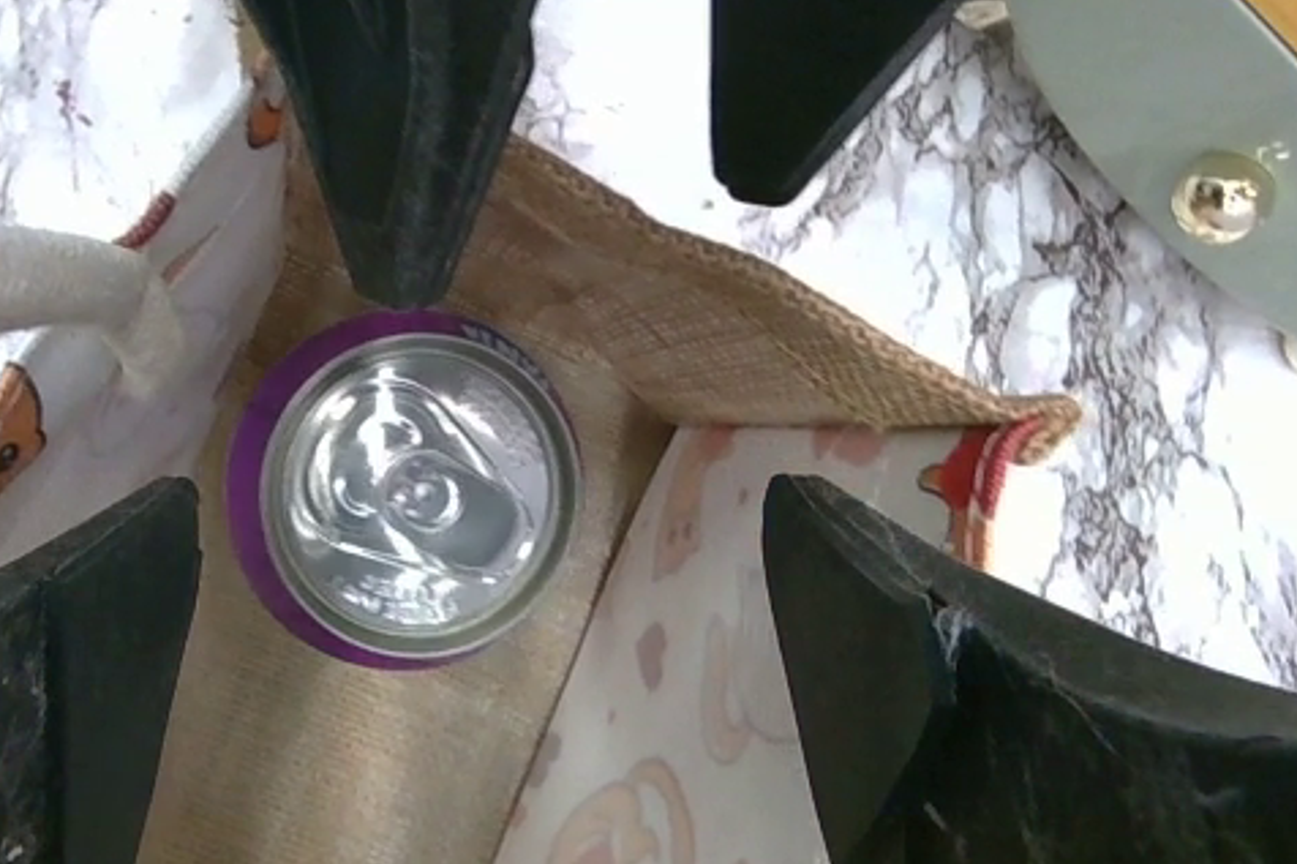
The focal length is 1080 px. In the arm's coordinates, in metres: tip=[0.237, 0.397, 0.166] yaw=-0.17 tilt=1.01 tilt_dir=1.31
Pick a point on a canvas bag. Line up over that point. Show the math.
Canvas bag: at (336, 799)
Spot straight below the gripper: (458, 493)
Error right in the image ≈ -0.021 m
Error up in the image ≈ -0.079 m
Image right, in the arm's axes = (cos(yaw), sin(yaw)) = (cos(-0.17), sin(-0.17)) = (0.986, -0.169)
Image up, in the arm's axes = (-sin(yaw), cos(yaw)) = (0.169, 0.986)
Move = error right × image right + error up × image up = -0.021 × (0.986, -0.169) + (-0.079) × (0.169, 0.986) = (-0.034, -0.074) m
New position = tip + move = (0.237, 0.397) + (-0.034, -0.074) = (0.203, 0.323) m
Distance to move = √((-0.034)² + (-0.074)²) = 0.081 m
Lined up before moving (within 0.02 m)? 0.081 ≥ 0.02, so no
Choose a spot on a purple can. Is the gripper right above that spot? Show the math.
Purple can: at (401, 481)
Spot straight below the gripper: (458, 493)
Error right in the image ≈ -0.010 m
Error up in the image ≈ 0.002 m
Image right, in the arm's axes = (cos(yaw), sin(yaw)) = (cos(-0.17), sin(-0.17)) = (0.986, -0.169)
Image up, in the arm's axes = (-sin(yaw), cos(yaw)) = (0.169, 0.986)
Move = error right × image right + error up × image up = -0.010 × (0.986, -0.169) + 0.002 × (0.169, 0.986) = (-0.010, 0.004) m
New position = tip + move = (0.237, 0.397) + (-0.010, 0.004) = (0.227, 0.401) m
Distance to move = √((-0.010)² + 0.004²) = 0.011 m
Lined up (within 0.02 m)? 0.011 < 0.02, so yes
